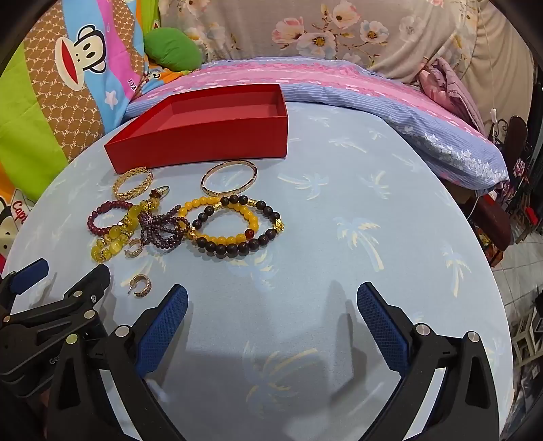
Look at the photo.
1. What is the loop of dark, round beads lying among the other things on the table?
A beaded bracelet
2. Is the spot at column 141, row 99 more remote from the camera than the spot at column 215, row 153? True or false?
True
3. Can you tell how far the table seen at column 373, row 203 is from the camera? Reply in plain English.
The table seen at column 373, row 203 is at a depth of 18.5cm.
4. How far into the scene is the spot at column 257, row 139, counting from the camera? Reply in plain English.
The camera depth at the spot at column 257, row 139 is 21.2cm.
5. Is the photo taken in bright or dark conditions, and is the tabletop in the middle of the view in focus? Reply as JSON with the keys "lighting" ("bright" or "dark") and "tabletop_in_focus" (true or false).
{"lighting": "bright", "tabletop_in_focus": true}
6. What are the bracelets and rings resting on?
The pale table
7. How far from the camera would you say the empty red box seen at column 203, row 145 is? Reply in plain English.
Measured from the camera, the empty red box seen at column 203, row 145 is 21.4cm away.
